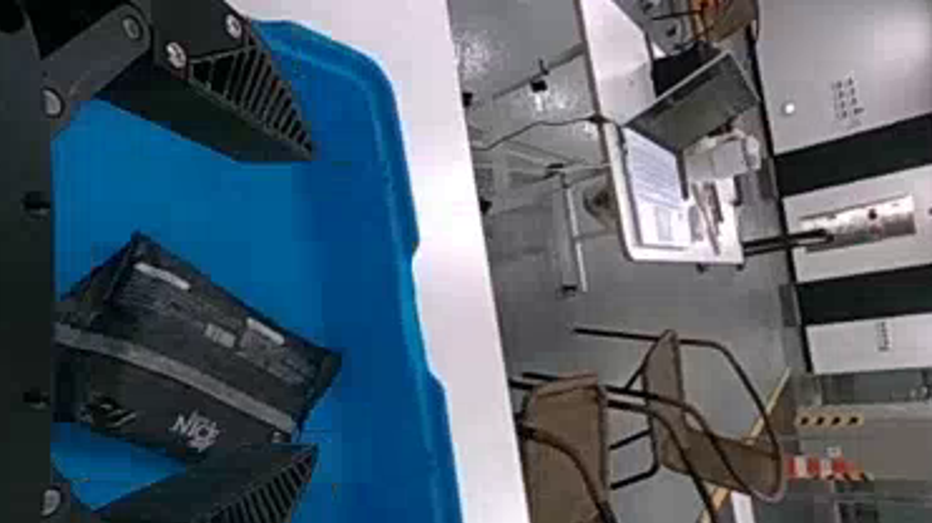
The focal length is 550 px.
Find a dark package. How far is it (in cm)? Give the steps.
Position in the image: (189, 378)
Edges: (135, 440), (225, 292)
Size in the image = sqrt((225 - 135)^2 + (440 - 292)^2) = 173 px
Real size ≈ 7.8 cm
Distance from the camera = focal length * real size / size in the image = 550 * 7.8 / 173 = 24.8 cm
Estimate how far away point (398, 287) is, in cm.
33.3
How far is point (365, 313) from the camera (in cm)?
34.4
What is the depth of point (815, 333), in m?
7.23
